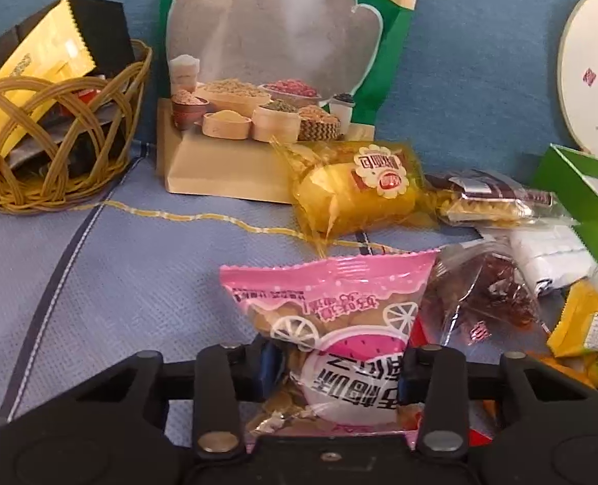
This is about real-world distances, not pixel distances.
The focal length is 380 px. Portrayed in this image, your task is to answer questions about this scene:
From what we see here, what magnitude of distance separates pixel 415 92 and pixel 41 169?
0.884ft

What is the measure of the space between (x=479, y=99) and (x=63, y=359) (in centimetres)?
33.6

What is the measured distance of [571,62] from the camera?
0.822 feet

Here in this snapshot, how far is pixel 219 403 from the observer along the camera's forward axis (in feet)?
0.239

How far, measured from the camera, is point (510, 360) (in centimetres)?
8.6

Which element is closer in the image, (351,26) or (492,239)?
(351,26)

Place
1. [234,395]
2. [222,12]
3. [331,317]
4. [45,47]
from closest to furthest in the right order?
1. [234,395]
2. [331,317]
3. [45,47]
4. [222,12]

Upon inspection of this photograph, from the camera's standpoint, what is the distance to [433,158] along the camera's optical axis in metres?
0.305

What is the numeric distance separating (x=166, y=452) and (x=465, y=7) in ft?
1.094

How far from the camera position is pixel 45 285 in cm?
15.0

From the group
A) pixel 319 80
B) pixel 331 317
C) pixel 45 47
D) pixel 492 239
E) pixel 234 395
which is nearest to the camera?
pixel 234 395

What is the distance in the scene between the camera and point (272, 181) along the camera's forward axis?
0.227 meters

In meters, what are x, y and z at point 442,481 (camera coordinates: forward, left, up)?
(0.049, -0.022, -0.038)

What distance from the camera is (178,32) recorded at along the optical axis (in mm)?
197

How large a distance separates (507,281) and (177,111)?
204mm

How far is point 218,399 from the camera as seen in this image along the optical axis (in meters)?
0.074

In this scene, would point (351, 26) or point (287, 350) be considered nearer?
point (287, 350)

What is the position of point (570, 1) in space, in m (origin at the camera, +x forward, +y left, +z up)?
(0.238, -0.252, 0.233)

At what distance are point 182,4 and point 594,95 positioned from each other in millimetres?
362

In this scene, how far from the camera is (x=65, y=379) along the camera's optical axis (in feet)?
0.397

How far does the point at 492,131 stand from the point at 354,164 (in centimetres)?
17.4

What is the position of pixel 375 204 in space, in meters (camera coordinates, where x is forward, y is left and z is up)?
(0.206, -0.042, 0.021)

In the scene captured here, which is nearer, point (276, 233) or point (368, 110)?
point (276, 233)
